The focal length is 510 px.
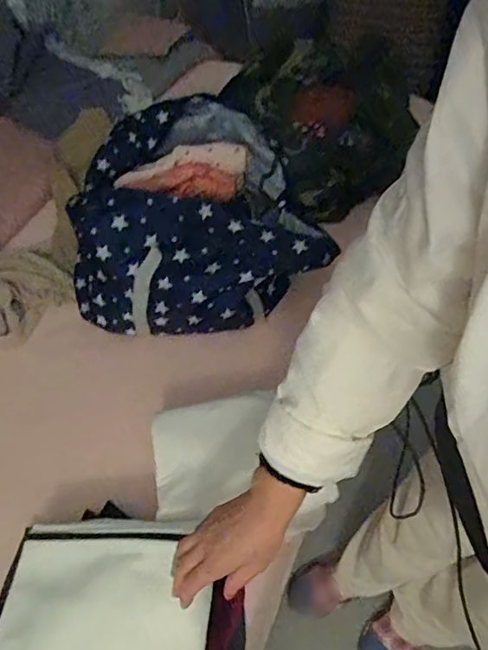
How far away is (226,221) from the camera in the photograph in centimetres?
79.3

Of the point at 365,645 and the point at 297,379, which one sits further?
the point at 365,645

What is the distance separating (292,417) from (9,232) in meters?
0.974

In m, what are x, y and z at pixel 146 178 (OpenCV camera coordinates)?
(-0.160, -0.238, 0.846)

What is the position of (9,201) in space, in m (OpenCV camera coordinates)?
(-0.508, -0.265, 1.108)

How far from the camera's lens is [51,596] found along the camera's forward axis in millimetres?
596

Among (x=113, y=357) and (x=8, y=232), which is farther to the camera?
(x=8, y=232)

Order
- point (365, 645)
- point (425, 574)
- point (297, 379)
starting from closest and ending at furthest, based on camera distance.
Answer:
1. point (297, 379)
2. point (425, 574)
3. point (365, 645)

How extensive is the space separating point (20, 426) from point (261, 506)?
527 millimetres

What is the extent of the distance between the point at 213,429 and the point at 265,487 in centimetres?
22.4

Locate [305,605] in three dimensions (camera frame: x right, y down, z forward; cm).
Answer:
(13.1, 59.3, 103.6)

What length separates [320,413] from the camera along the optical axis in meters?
0.430

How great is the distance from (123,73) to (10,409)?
2.584ft

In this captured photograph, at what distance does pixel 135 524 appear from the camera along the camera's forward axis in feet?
2.100

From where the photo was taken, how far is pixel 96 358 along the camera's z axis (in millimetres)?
893

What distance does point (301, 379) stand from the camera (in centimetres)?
43.3

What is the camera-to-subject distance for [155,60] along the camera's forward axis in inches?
48.99

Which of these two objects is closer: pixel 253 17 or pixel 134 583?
pixel 134 583

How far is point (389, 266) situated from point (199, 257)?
1.504 feet

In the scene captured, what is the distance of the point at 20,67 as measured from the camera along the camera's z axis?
123.4 centimetres

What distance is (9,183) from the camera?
1078 millimetres

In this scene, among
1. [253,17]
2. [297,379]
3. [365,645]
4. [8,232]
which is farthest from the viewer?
[253,17]

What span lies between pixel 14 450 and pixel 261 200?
61.6 centimetres
